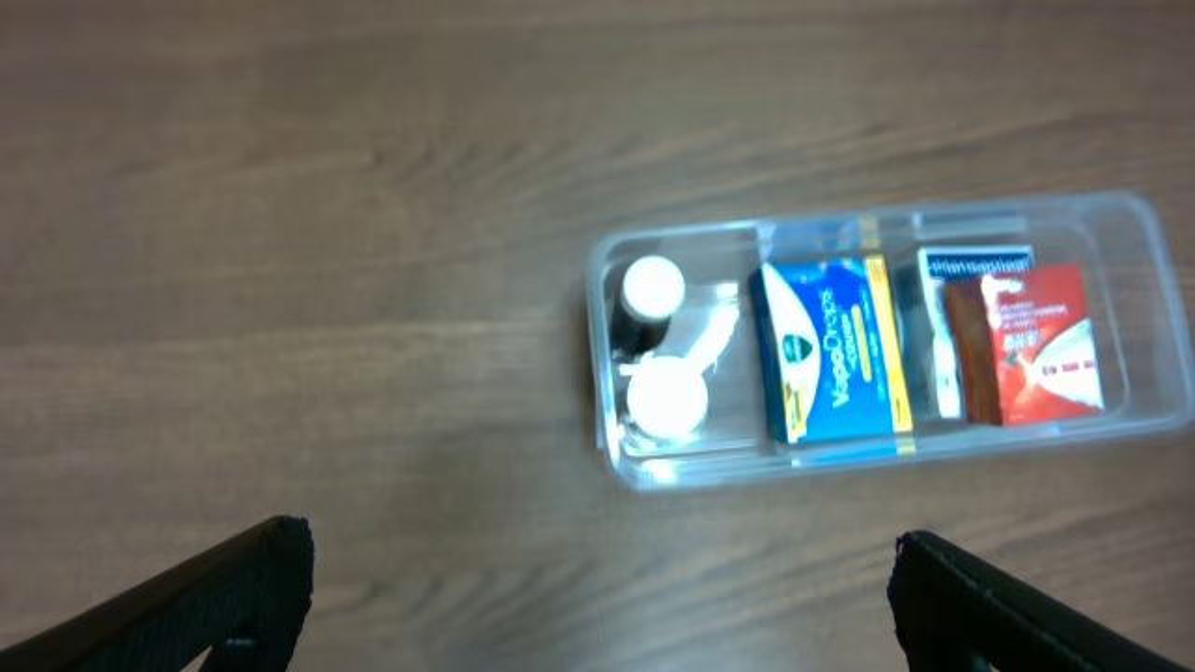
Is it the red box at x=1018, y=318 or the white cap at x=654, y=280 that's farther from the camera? The red box
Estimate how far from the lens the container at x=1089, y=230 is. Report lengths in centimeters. 35.4 cm
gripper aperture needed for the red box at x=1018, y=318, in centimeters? 7.4 cm
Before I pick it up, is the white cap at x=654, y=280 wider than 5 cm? Nope
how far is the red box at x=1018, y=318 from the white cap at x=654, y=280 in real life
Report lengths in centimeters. 21.7 cm
